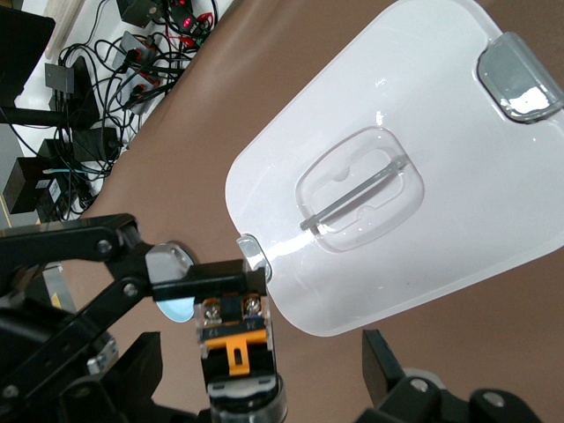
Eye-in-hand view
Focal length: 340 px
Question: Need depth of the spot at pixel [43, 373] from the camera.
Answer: The camera is 6.7 inches from the spot at pixel [43, 373].

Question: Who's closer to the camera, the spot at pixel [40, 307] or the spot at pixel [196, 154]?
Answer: Should be the spot at pixel [40, 307].

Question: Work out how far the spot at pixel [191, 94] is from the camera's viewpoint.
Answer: Roughly 26.2 inches.

